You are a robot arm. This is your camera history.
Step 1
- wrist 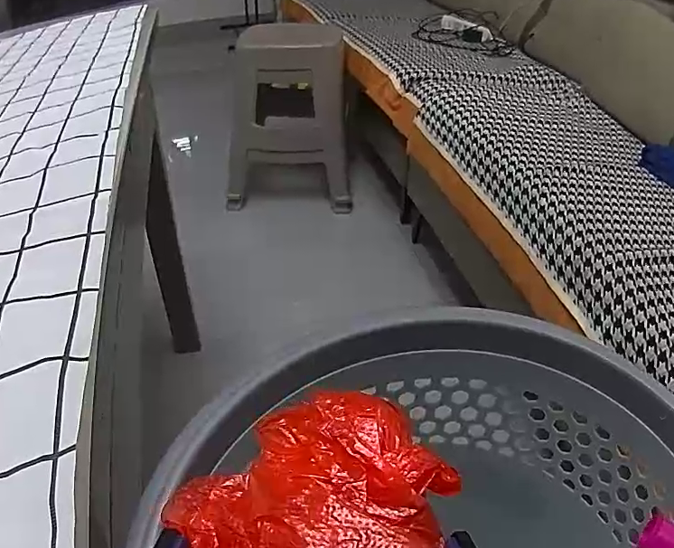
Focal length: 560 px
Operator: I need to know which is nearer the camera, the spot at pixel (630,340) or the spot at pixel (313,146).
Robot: Pretty sure it's the spot at pixel (630,340).
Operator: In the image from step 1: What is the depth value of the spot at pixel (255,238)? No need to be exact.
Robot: It's 1.5 m away.
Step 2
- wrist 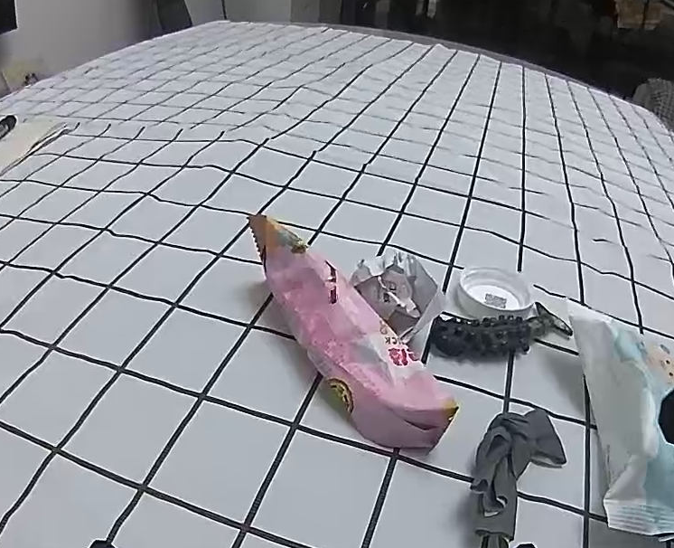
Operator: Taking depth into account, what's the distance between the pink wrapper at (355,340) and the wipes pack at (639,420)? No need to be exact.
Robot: ~0.1 m
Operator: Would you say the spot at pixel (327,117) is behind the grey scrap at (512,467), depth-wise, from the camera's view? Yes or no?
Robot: Yes.
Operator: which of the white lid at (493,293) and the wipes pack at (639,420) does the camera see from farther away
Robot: My answer is the white lid.
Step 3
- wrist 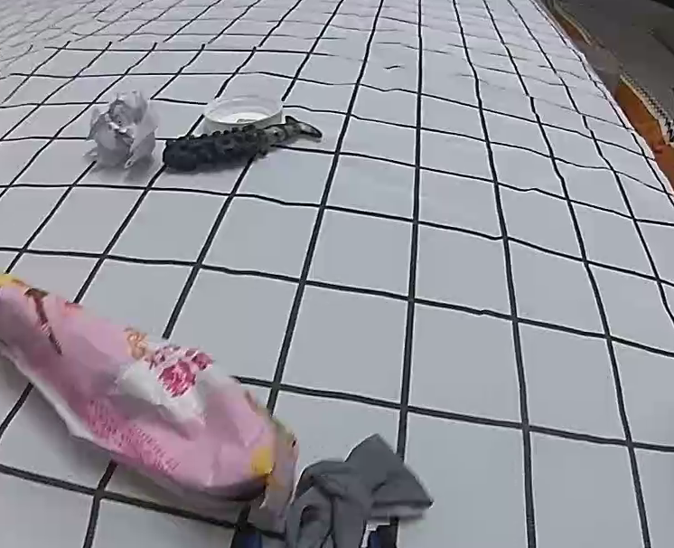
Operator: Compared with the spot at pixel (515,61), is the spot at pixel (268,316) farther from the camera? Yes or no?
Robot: No.
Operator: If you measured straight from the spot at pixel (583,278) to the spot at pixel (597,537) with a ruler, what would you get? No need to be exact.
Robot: My estimate is 0.1 m.
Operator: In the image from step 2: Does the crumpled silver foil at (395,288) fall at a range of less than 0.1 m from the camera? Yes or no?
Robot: No.
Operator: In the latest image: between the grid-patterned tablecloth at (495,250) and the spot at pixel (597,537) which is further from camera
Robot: The grid-patterned tablecloth at (495,250) is the more distant one.
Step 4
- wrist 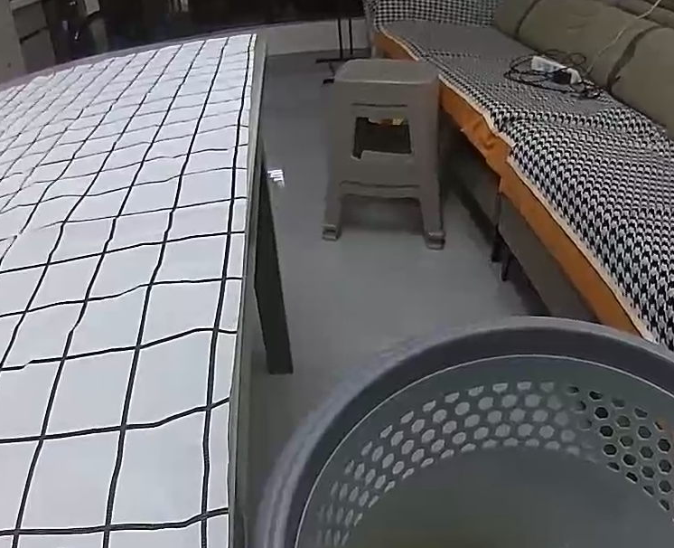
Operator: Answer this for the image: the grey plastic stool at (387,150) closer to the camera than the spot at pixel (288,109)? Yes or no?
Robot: Yes.
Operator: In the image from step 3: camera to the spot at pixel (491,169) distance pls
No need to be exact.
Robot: It's roughly 0.3 m from the lens.
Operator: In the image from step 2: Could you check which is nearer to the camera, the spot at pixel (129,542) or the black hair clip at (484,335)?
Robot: The spot at pixel (129,542), I think.
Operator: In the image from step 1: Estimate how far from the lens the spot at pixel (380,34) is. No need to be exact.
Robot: Its depth is about 1.7 m.
